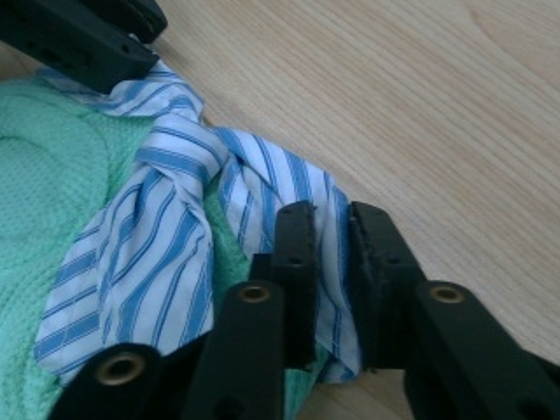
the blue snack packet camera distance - blue snack packet not found
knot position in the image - 181,161
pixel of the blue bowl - not found
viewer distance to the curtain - no curtain visible
